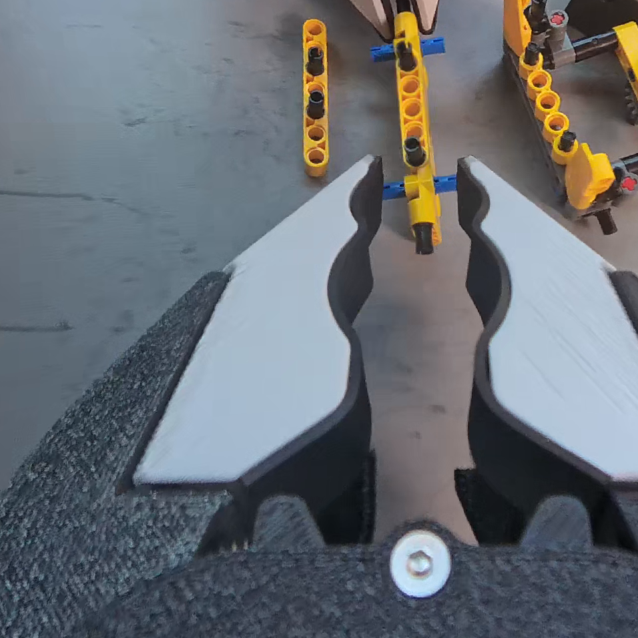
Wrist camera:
* **farther of pixel (215,156) and pixel (201,556):** Pixel (215,156)
* **pixel (173,387) camera depth:** 0.08 m
* **lens-to-pixel (114,568) distance:** 0.07 m
* **measured depth of pixel (79,159):** 0.17 m
* **distance from camera to pixel (150,586):** 0.06 m
* **pixel (474,15) observed depth:** 0.18 m
